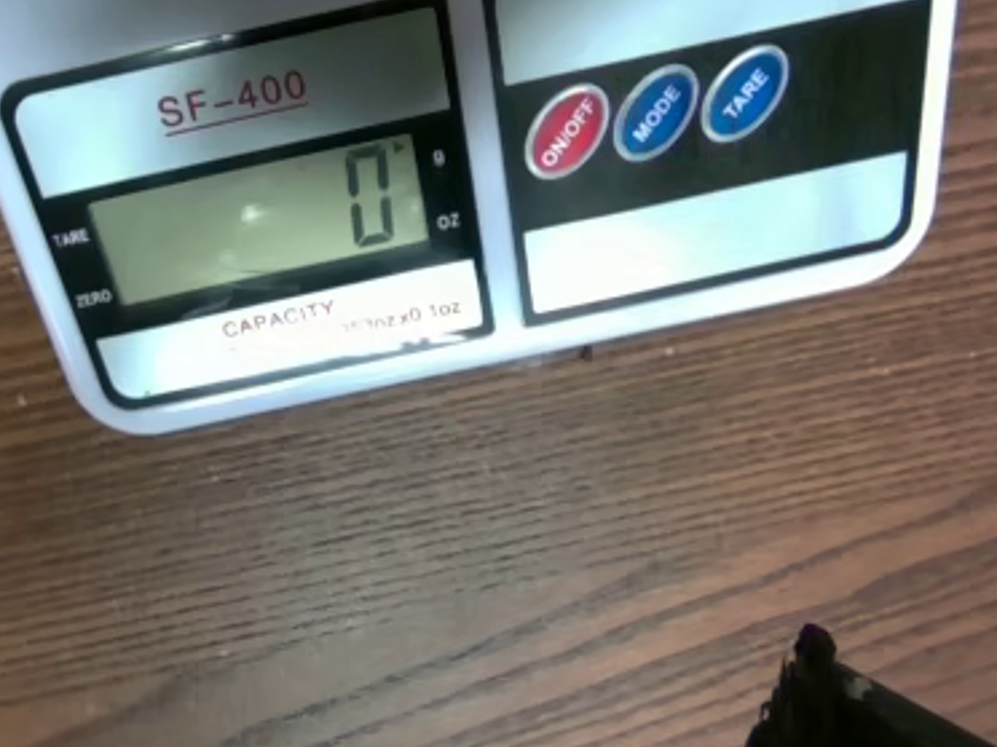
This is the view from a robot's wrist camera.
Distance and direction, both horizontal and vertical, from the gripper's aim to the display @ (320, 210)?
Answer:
left by 0.8 cm; up by 3.7 cm
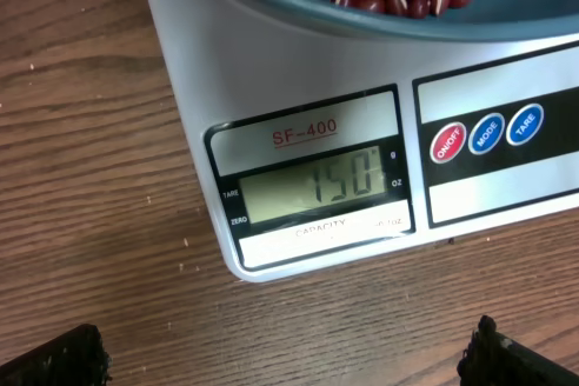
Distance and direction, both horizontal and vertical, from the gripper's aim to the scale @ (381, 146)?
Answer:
right by 3.2 cm; up by 3.4 cm
